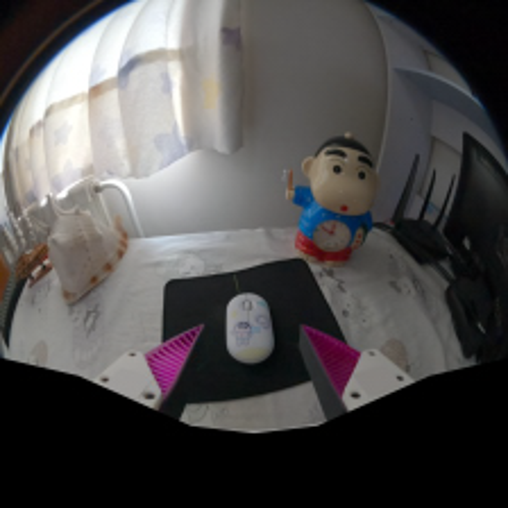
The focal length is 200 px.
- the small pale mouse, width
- Roughly 5.5 cm.
